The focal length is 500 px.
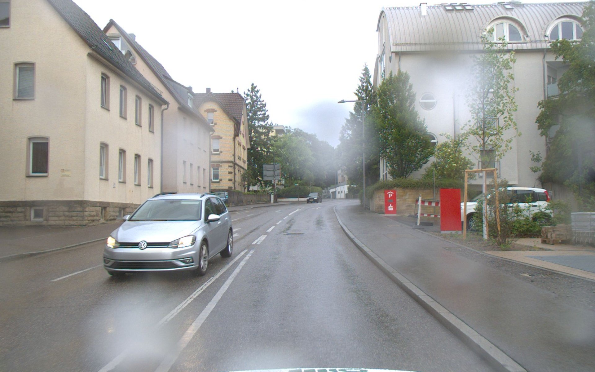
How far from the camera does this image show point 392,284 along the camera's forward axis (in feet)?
27.0

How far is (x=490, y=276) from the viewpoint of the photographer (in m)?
8.15

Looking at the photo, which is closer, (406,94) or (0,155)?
(0,155)

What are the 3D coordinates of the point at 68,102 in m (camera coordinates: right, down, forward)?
(-9.83, -3.23, 21.06)

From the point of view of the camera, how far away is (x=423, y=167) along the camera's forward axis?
35190mm

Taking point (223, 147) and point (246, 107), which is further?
point (246, 107)

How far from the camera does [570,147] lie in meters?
29.3

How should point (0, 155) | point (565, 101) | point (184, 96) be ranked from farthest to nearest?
point (184, 96) > point (565, 101) > point (0, 155)

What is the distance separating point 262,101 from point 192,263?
67988mm

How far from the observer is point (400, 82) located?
33.5m

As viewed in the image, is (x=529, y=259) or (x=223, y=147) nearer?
(x=529, y=259)

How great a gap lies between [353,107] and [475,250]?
1440 inches

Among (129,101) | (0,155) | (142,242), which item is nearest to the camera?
(142,242)

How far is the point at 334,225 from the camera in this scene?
22.3 m

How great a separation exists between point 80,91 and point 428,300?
18.9 m

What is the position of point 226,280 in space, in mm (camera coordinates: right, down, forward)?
(-1317, 1622, 8707)

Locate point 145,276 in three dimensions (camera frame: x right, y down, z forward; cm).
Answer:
(-274, 155, 875)

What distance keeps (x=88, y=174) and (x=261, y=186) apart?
181 ft

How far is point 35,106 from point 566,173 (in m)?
29.1

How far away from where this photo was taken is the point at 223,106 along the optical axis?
6244 centimetres

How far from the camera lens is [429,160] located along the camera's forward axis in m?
35.2

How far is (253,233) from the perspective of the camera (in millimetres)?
18728

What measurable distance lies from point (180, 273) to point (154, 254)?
1.82 feet
